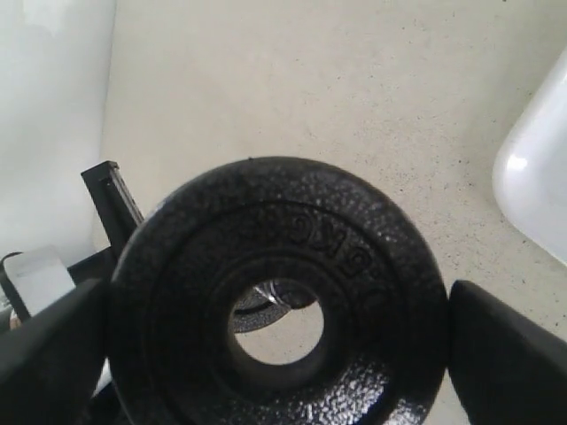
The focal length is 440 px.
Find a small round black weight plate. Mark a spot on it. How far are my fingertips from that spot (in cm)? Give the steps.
Where the fingertips would meet: at (280, 309), depth ~ 12.0 cm
Small round black weight plate: at (252, 221), depth ~ 9.4 cm
Ahead = object depth - fingertip depth = 9.4 - 12.0 = -2.6 cm
Right of the fingertips ~ -0.6 cm
Down from the fingertips ~ -2.6 cm
Straight-line distance = sqrt(ahead**2 + right**2 + down**2) = sqrt((-2.6)**2 + (-0.6)**2 + (-2.6)**2) = 3.7 cm
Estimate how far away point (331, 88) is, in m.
0.339
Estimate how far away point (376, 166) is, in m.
0.304
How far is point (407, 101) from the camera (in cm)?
28.5
